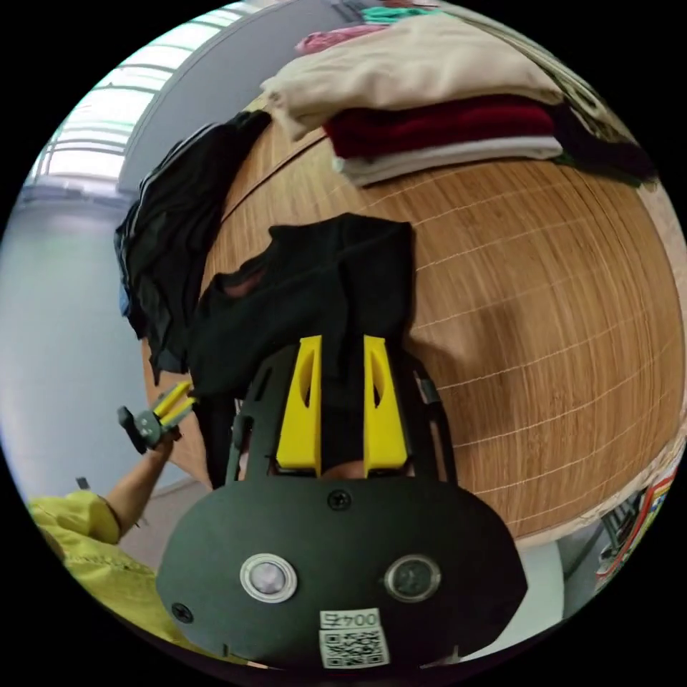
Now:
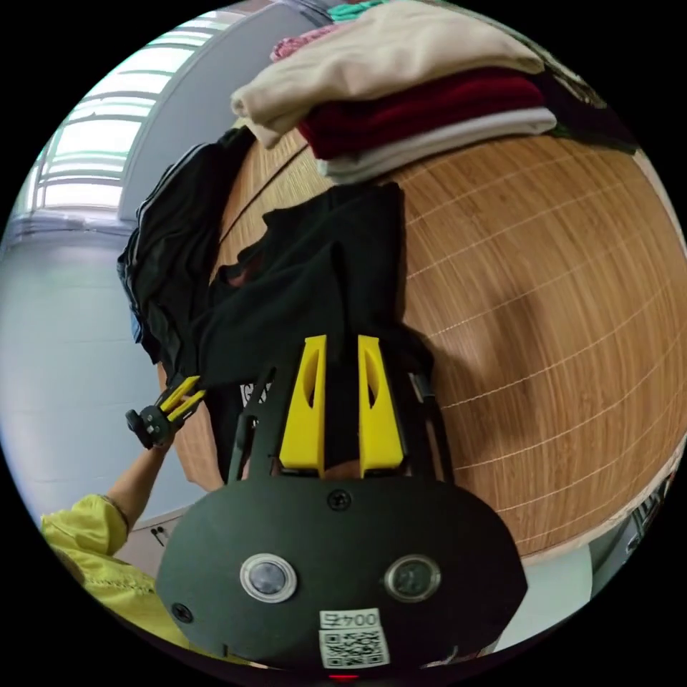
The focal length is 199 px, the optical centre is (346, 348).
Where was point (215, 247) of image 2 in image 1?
[216, 226]
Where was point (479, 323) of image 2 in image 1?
[465, 320]
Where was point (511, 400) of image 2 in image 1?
[488, 390]
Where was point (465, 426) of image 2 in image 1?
[446, 411]
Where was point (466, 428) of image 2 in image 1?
[446, 412]
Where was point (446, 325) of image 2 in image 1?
[435, 319]
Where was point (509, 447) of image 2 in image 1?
[484, 433]
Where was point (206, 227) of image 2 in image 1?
[210, 205]
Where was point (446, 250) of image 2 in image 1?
[442, 254]
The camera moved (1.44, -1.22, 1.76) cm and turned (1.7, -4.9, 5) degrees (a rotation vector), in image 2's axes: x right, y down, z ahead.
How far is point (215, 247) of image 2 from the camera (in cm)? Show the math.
Match in image 1: (216, 226)
Lens distortion: too large to triangulate
Depth ≈ 41.2 cm
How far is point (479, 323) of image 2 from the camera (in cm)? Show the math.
Match in image 1: (465, 320)
Lens distortion: too large to triangulate
Depth ≈ 15.2 cm
